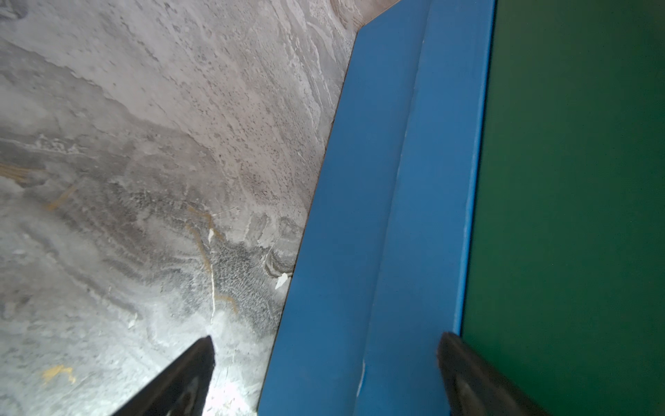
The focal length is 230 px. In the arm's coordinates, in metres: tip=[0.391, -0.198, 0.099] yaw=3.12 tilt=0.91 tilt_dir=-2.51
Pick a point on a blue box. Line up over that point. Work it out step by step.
Blue box: at (378, 215)
Spot straight below the gripper: (238, 298)
Error right in the image ≈ 0.055 m
Error up in the image ≈ 0.050 m
Image right, in the arm's axes = (cos(yaw), sin(yaw)) = (cos(3.12), sin(3.12)) = (-1.000, 0.022)
Image up, in the arm's axes = (-sin(yaw), cos(yaw)) = (-0.022, -1.000)
Move = error right × image right + error up × image up = 0.055 × (-1.000, 0.022) + 0.050 × (-0.022, -1.000) = (-0.056, -0.049) m
Target = tip + move = (0.391, -0.198) + (-0.056, -0.049) = (0.335, -0.247) m
Length of the move = √((-0.056)² + (-0.049)²) = 0.074 m
Lined up to begin with (within 0.02 m)? 0.074 ≥ 0.02, so no
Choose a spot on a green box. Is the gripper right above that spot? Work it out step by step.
Green box: at (575, 180)
Spot straight below the gripper: (238, 298)
Error right in the image ≈ 0.062 m
Error up in the image ≈ 0.061 m
Image right, in the arm's axes = (cos(yaw), sin(yaw)) = (cos(3.12), sin(3.12)) = (-1.000, 0.022)
Image up, in the arm's axes = (-sin(yaw), cos(yaw)) = (-0.022, -1.000)
Move = error right × image right + error up × image up = 0.062 × (-1.000, 0.022) + 0.061 × (-0.022, -1.000) = (-0.063, -0.060) m
Target = tip + move = (0.391, -0.198) + (-0.063, -0.060) = (0.328, -0.258) m
Length of the move = √((-0.063)² + (-0.060)²) = 0.087 m
Lined up (within 0.02 m)? 0.087 ≥ 0.02, so no
